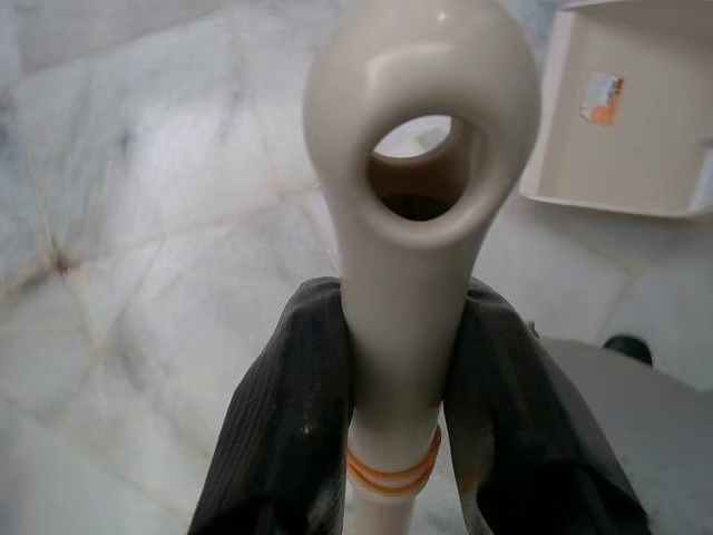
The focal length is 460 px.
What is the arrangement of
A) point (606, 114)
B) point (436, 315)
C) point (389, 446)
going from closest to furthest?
point (436, 315)
point (389, 446)
point (606, 114)

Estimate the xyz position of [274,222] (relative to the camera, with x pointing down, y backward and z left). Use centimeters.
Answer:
(-6.9, -67.6, 13.0)

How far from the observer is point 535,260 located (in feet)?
2.081

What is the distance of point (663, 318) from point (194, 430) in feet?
2.272

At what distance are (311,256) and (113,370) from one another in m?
0.356

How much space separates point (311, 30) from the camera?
67.2 cm

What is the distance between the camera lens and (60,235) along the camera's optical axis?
2.301 ft

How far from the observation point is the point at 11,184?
70.2 cm

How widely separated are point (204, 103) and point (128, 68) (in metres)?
0.134

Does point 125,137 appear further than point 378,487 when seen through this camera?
Yes

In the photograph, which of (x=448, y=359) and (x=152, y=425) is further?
(x=152, y=425)

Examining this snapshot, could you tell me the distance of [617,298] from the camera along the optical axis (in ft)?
2.042

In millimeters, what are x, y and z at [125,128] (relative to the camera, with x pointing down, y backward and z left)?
(-216, -693, 364)

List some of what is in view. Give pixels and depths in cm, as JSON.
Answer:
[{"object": "dustpan", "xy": [624, 124], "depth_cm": 62.6}, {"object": "cream broom handle", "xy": [418, 167], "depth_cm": 7.1}]

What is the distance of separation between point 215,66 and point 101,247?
1.079 ft

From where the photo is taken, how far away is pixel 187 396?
0.687 m

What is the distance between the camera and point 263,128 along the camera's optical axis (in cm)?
67.7

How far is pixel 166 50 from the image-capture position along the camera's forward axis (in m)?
0.688
